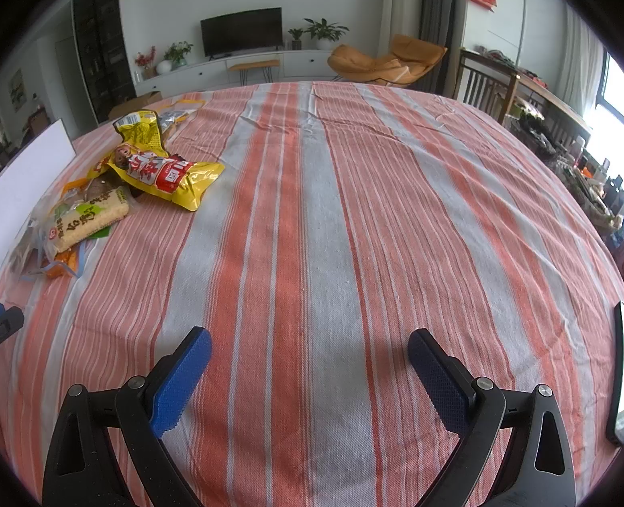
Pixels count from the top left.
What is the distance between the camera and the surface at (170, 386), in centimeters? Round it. Approx. 6 cm
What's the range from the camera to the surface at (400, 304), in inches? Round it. Approx. 5 in
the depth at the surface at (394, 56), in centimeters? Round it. Approx. 126 cm
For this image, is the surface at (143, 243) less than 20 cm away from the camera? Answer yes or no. Yes
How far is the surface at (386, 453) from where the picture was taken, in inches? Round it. Approx. 3 in
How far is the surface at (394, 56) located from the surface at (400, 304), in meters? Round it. Approx. 1.89 m
